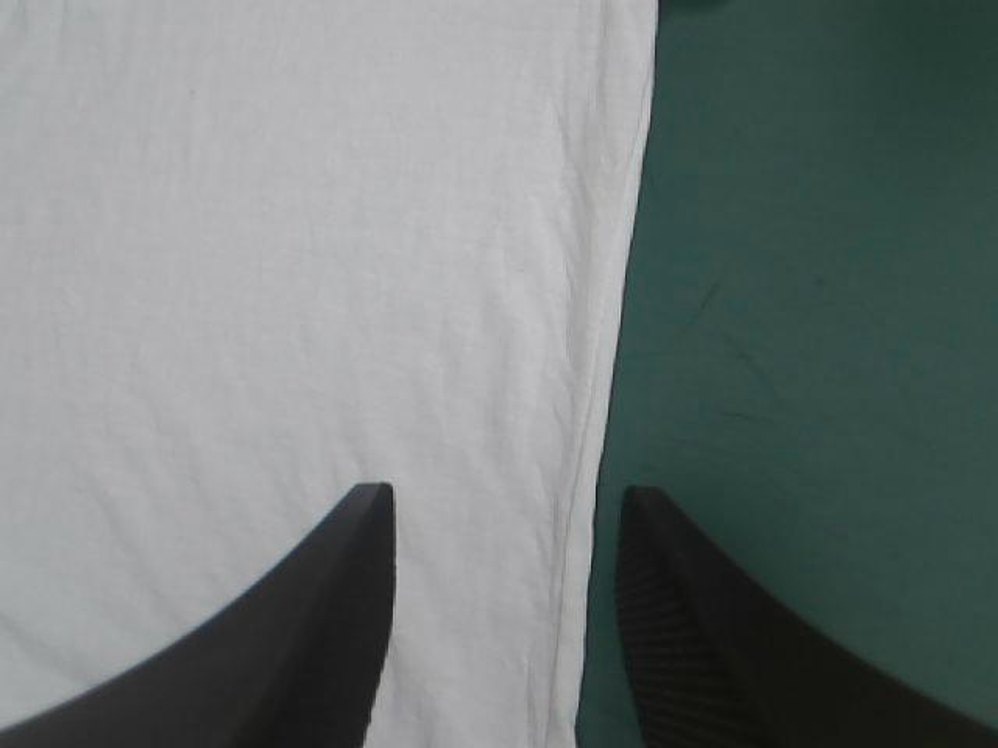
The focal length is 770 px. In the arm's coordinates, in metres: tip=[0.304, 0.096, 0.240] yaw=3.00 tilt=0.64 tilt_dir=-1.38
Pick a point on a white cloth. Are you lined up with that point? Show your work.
White cloth: pixel (317, 234)
Where the gripper would land if it went straight down: (604, 535)
Error right in the image: about -0.118 m
Error up in the image: about 0.122 m
Image right, in the arm's axes = (cos(yaw), sin(yaw)) = (cos(3.00), sin(3.00)) = (-0.990, 0.141)
Image up, in the arm's axes = (-sin(yaw), cos(yaw)) = (-0.141, -0.990)
Move = error right * image right + error up * image up = -0.118 * (-0.990, 0.141) + 0.122 * (-0.141, -0.990) = (0.100, -0.137) m
Goal = tip + move = (0.304, 0.096) + (0.100, -0.137) = (0.404, -0.041) m
Distance to move = sqrt(0.100^2 + (-0.137)^2) = 0.170 m
Lined up (within 0.02 m)? 0.170 >= 0.02, so no
